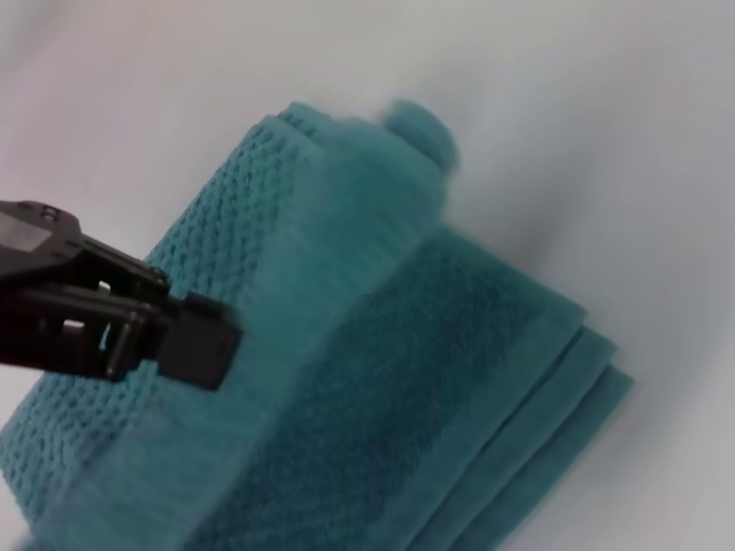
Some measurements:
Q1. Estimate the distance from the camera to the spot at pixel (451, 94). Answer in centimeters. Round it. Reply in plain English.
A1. Maybe 29 centimetres.

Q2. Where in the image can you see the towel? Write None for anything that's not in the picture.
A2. (436, 367)

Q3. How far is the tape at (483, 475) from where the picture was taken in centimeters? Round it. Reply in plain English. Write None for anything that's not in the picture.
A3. None

